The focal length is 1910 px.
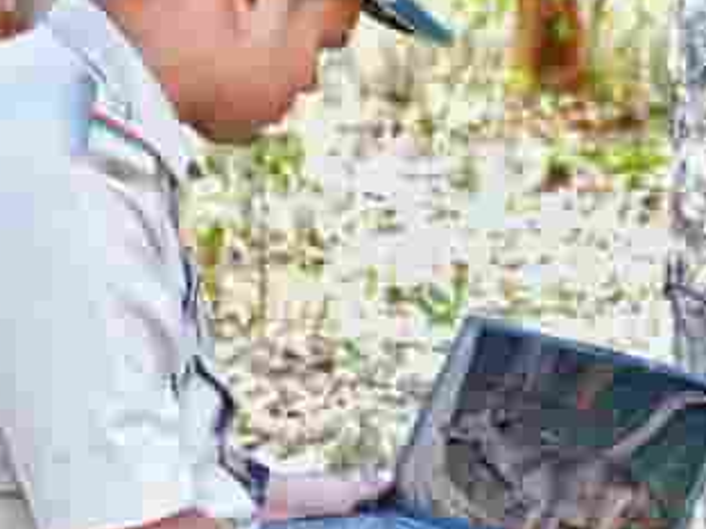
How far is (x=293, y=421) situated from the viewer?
577cm

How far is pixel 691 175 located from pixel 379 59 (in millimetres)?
7487

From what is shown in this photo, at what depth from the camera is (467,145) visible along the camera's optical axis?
9159 mm

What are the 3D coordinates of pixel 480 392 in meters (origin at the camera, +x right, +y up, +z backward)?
(0.18, -0.18, -2.68)

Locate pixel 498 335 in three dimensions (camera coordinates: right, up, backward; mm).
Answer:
(204, -100, -2676)

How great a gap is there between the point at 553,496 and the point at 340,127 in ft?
23.3

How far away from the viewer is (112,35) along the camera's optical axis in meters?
2.20

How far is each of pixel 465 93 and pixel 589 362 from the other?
739 cm

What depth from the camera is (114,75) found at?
2185mm

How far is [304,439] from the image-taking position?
560cm

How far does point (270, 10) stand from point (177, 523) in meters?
0.60

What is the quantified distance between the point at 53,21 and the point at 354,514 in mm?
869

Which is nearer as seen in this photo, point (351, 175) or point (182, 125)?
point (182, 125)

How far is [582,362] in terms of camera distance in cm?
252

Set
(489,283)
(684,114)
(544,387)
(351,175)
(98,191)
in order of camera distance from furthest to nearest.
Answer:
(351,175)
(489,283)
(684,114)
(544,387)
(98,191)

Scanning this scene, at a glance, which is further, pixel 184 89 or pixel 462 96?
pixel 462 96

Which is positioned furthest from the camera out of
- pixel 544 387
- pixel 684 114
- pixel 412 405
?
pixel 412 405

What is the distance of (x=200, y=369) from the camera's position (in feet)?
7.47

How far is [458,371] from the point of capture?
272 cm

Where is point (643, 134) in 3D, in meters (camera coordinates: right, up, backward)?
(1.46, 0.65, -9.53)

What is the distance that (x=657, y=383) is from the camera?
244cm

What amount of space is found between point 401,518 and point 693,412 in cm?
49

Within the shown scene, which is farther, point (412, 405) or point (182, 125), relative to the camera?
point (412, 405)
